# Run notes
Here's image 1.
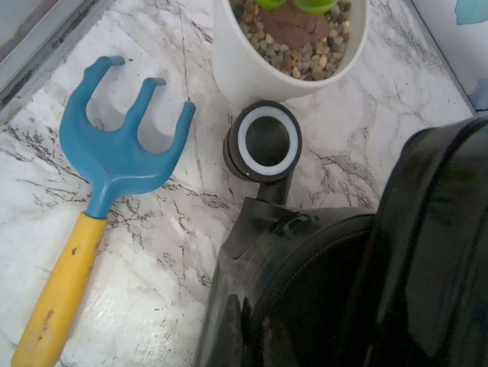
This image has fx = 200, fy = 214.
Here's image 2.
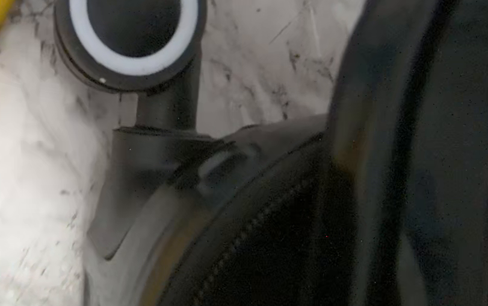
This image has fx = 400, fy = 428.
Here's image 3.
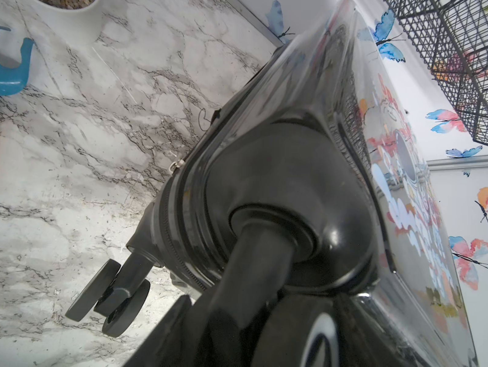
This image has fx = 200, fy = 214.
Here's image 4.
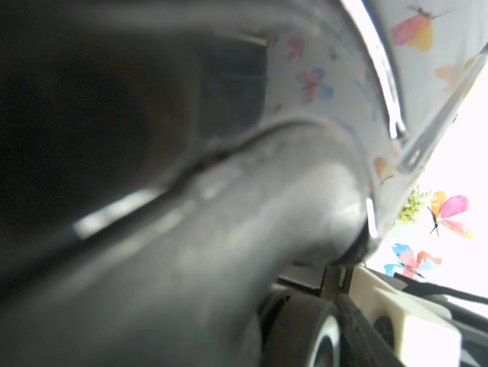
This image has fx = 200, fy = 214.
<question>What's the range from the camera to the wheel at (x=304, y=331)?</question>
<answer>0.066 m</answer>
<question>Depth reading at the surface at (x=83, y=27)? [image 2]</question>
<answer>0.113 m</answer>
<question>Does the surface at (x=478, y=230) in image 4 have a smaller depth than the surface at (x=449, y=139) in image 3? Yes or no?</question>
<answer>yes</answer>
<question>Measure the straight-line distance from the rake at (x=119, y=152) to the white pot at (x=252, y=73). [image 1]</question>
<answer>0.099 m</answer>
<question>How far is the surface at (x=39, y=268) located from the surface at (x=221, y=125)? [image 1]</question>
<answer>0.169 m</answer>
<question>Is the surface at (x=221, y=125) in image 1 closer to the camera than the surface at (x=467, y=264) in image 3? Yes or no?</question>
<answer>yes</answer>
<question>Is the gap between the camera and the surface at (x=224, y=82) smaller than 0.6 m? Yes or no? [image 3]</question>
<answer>yes</answer>
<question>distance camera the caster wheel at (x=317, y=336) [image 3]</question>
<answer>0.058 m</answer>
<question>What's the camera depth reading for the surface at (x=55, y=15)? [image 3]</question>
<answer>0.255 m</answer>
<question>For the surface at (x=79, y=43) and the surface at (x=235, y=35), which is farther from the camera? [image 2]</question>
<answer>the surface at (x=235, y=35)</answer>
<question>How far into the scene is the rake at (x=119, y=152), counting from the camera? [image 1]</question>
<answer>0.137 m</answer>
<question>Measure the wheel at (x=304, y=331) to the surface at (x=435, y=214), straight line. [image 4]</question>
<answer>0.649 m</answer>
